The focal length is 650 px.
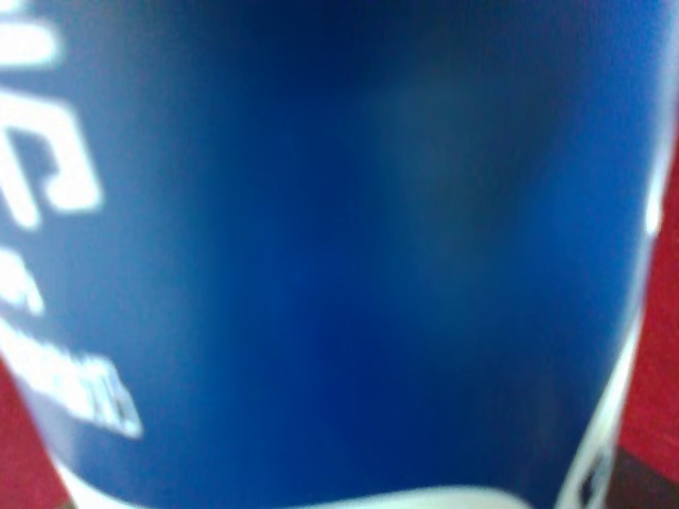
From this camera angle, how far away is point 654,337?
31.4 cm

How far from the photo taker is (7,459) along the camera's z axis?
430 millimetres
